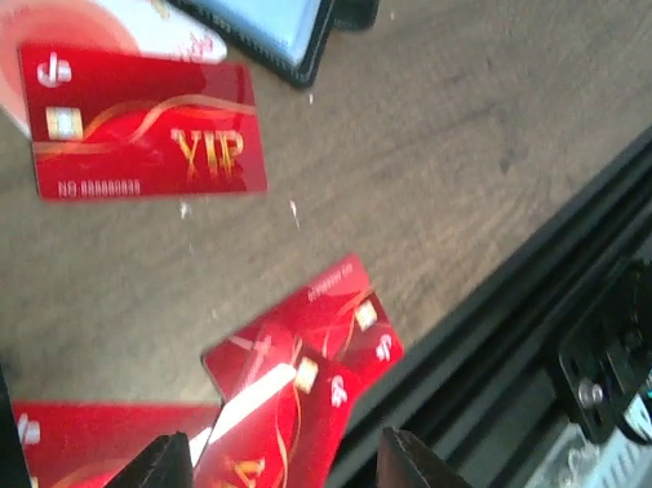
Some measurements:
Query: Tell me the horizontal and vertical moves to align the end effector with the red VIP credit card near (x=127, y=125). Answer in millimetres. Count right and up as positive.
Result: [-56, 45]
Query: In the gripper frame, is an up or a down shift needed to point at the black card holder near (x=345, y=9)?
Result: up
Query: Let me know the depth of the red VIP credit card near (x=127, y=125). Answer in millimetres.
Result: 178
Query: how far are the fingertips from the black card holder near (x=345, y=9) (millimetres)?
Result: 214
